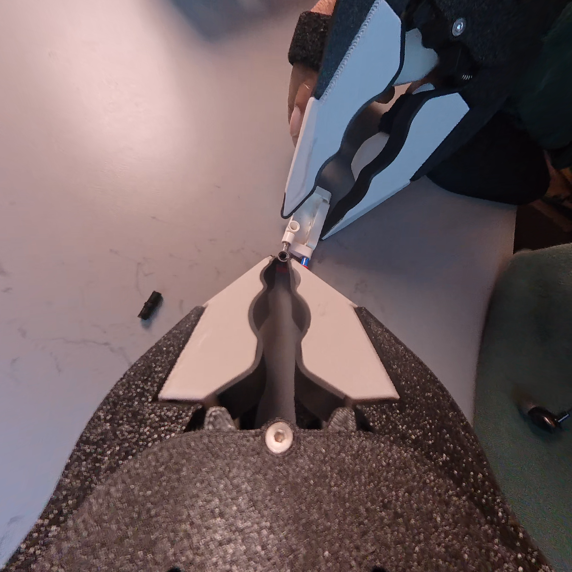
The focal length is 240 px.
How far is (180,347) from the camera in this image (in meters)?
0.079

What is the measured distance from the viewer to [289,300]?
159mm

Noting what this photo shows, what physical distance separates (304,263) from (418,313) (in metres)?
0.105

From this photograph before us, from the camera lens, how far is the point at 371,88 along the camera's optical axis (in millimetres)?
115

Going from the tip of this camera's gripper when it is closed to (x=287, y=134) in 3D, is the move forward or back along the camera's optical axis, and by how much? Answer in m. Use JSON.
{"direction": "forward", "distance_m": 0.032}

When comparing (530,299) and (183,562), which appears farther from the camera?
(530,299)

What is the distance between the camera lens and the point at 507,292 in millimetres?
212

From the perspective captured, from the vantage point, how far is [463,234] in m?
0.226

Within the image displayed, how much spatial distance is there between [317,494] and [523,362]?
22.2 cm

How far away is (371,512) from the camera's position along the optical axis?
42 millimetres

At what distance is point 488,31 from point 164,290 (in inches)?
7.69

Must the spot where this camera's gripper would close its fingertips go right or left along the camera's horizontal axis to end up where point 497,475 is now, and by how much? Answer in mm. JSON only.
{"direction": "right", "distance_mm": 148}

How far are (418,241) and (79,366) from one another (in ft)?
0.804

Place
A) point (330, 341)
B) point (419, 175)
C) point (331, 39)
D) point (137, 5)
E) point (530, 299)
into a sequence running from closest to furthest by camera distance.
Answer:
1. point (330, 341)
2. point (331, 39)
3. point (419, 175)
4. point (137, 5)
5. point (530, 299)

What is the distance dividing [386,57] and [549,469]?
0.833ft

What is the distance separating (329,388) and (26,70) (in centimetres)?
22.9

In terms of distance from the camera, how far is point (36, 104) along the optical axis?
0.133 metres

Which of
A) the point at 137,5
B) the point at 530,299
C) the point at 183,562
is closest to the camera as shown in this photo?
the point at 183,562

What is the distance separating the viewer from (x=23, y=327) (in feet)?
0.371

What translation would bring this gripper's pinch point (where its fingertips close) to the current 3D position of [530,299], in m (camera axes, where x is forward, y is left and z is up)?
(0.044, -0.201, -0.026)

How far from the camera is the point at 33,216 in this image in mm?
123

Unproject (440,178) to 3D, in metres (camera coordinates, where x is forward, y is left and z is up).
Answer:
(0.222, -0.142, 0.099)

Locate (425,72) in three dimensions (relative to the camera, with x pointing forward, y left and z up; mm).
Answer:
(130, -76, 115)

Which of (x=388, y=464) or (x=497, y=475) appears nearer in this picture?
(x=388, y=464)

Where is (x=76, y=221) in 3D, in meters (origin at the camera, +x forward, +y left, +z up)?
(0.129, 0.112, 0.035)

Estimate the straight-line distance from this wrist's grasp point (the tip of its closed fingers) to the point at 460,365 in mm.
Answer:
167

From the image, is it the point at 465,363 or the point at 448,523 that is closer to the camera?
the point at 448,523
